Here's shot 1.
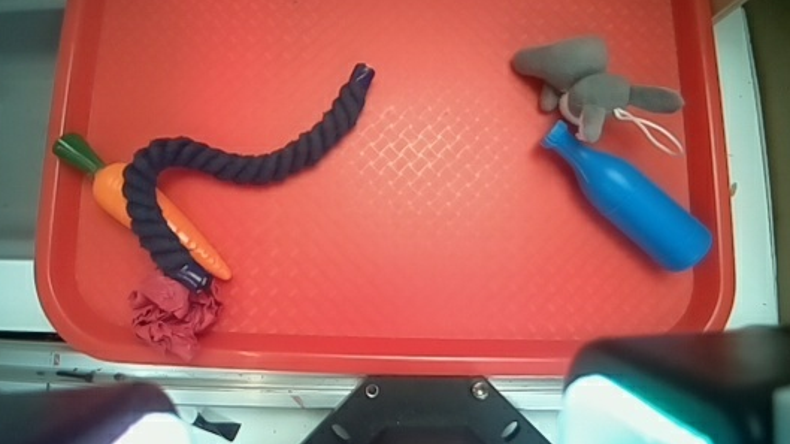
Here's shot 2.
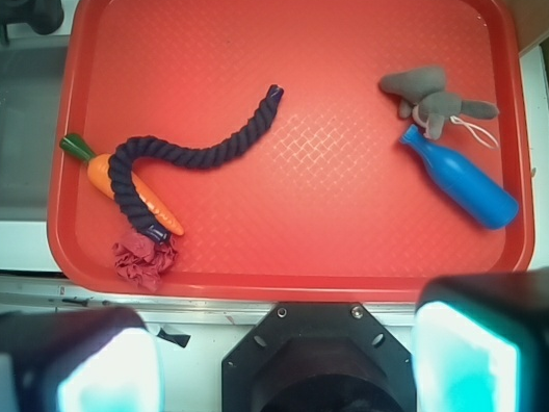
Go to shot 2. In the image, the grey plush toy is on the right.
